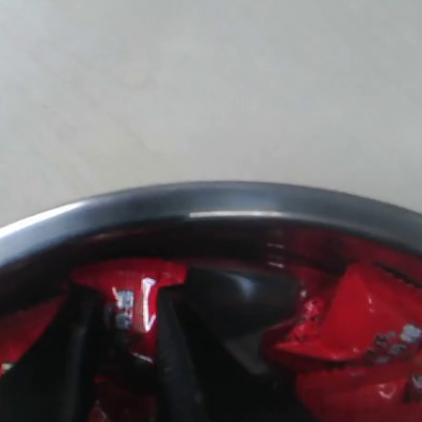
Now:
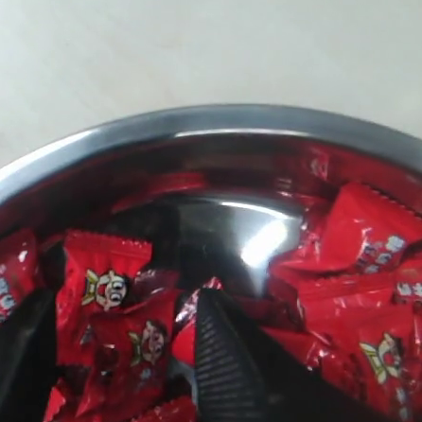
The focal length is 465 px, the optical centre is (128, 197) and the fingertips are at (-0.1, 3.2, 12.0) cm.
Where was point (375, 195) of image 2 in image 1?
[388, 278]
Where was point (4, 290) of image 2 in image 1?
out of view
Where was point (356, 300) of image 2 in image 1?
[364, 394]
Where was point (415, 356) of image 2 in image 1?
out of view
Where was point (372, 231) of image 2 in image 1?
[384, 319]
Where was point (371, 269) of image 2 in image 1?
[382, 359]
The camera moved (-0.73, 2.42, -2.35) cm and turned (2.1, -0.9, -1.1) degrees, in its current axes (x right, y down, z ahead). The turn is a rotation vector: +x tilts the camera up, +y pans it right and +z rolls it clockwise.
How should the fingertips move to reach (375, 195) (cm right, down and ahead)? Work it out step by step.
Same point in image 1: (388, 278)
Lens distortion: small
With the camera's turn undone = (388, 278) rotated by (-2.1, 0.9, 1.1) degrees = (398, 302)
Parallax in y = 302 - 195 = 107 px
Pixels from centre = 302 - 197 = 105 px
Depth = (focal length · move down - pixels from centre · move ahead) / parallax = (465 · 2.42 - 105 · (-2.35)) / 107 = (1125.3 - (-246.75)) / 107 = 1372.05 / 107 = 12.8 cm
Right of the camera = (x - centre x) · depth / focal length = (375 - 128) · 12.8 / 465 = 6.8 cm
Down from the camera = (y - centre y) · depth / focal length = (195 - 197) · 12.8 / 465 = -0.1 cm
Offset = (right, down, depth) - fingertips = (6.8, -0.1, 12.8) - (-0.1, 3.2, 12.0) = (6.9, -3.3, 0.8) cm
Between the fingers? no
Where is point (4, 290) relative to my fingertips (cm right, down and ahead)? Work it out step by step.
Same point in image 1: out of view, so can't triangulate
Depth ≈ 13.3 cm
Right of the camera = (x - centre x) · depth / focal length = (4 - 128) · 13.3 / 465 = -3.5 cm
Down from the camera = (y - centre y) · depth / focal length = (290 - 197) · 13.3 / 465 = 2.7 cm
Offset = (right, down, depth) - fingertips = (-3.5, 2.7, 13.3) - (-0.1, 3.2, 12.0) = (-3.4, -0.5, 1.3) cm
Between the fingers? maybe
